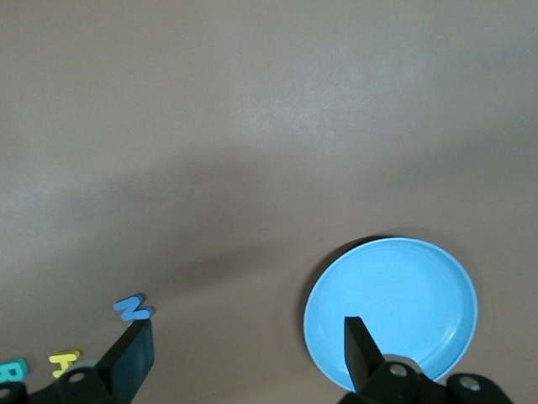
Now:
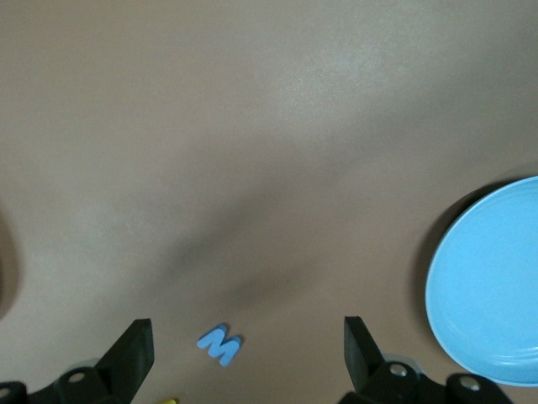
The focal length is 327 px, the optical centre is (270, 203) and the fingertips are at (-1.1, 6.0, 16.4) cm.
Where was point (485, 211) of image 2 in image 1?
[367, 254]
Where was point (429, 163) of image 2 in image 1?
[335, 207]
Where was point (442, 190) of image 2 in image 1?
[340, 230]
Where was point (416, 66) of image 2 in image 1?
[342, 133]
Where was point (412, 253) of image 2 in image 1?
[306, 274]
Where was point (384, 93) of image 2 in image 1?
[315, 145]
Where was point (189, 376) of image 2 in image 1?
[98, 332]
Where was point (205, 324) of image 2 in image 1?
[125, 291]
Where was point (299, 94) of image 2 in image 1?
[251, 127]
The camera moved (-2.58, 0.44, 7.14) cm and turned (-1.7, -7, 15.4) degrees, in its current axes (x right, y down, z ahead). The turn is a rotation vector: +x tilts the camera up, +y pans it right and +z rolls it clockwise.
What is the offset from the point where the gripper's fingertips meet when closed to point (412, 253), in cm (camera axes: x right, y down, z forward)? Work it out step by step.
Same point in image 1: (306, 274)
Lens distortion: small
Without the rotation = (306, 274) rotated by (1.7, 7, -15.4) degrees = (363, 248)
Shift in x = 363 - 412 = -49 px
Pixels from centre = 363 - 270 = 93 px
Depth = (focal length * move right - pixels from centre * move ahead) / shift = (327 * (-2.58) - 93 * 7.14) / (-49) = (-843.66 - 664.02) / (-49) = -1507.68 / (-49) = 30.8 cm
Right of the camera: about 13.5 cm
Down from the camera: about 4.8 cm
From the fingertips = (right, down, depth) - fingertips = (13.5, 4.8, 30.8) - (-1.1, 6.0, 16.4) = (14.6, -1.2, 14.4) cm
Would the fingertips close on that exact spot? no
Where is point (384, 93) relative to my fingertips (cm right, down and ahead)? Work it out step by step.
Same point in image 1: (315, 145)
Lens distortion: small
Without the rotation = (315, 145) rotated by (1.7, 7, -15.4) degrees = (337, 118)
Shift in x = 337 - 384 = -47 px
Pixels from centre = 337 - 270 = 67 px
Depth = (focal length * move right - pixels from centre * move ahead) / shift = (327 * (-2.58) - 67 * 7.14) / (-47) = (-843.66 - 478.38) / (-47) = -1322.04 / (-47) = 28.1 cm
Right of the camera: about 9.9 cm
Down from the camera: about -9.6 cm
From the fingertips = (right, down, depth) - fingertips = (9.9, -9.6, 28.1) - (-1.1, 6.0, 16.4) = (11.0, -15.6, 11.7) cm
Would the fingertips close on that exact spot? no
